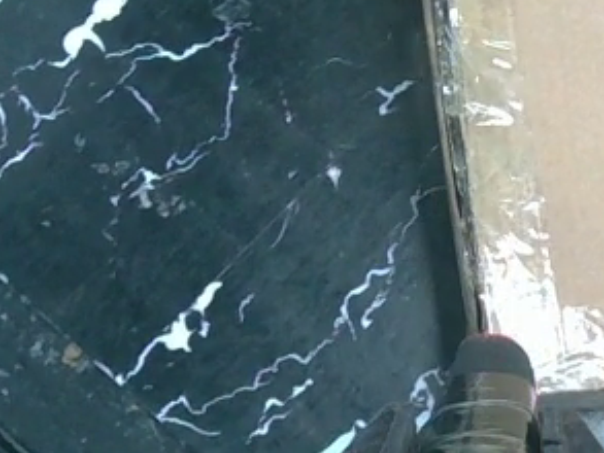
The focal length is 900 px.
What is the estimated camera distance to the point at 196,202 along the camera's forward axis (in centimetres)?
31.6

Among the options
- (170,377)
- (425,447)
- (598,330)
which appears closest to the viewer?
(425,447)

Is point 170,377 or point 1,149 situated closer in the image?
point 170,377

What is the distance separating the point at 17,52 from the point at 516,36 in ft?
0.583

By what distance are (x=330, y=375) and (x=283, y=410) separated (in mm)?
19

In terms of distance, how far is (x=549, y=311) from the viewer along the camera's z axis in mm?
222

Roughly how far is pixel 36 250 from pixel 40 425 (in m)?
0.057

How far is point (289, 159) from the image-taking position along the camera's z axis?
316 millimetres

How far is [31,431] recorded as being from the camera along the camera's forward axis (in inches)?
12.05

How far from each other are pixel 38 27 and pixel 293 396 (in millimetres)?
154

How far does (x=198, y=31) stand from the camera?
333mm

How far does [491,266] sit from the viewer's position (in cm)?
22.2

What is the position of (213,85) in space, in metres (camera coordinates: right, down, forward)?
(-0.028, -0.047, 0.327)

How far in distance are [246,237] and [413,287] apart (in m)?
0.058

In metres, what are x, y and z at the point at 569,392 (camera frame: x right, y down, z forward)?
(0.070, 0.043, 0.225)

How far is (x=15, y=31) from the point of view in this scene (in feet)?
1.119

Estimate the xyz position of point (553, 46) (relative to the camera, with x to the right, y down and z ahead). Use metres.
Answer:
(0.069, -0.050, 0.242)

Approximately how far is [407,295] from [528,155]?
0.085 metres

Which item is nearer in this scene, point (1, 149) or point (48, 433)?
point (48, 433)

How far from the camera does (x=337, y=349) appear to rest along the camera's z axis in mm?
297

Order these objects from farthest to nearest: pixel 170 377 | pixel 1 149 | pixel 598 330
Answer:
pixel 1 149 → pixel 170 377 → pixel 598 330

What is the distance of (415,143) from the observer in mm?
312
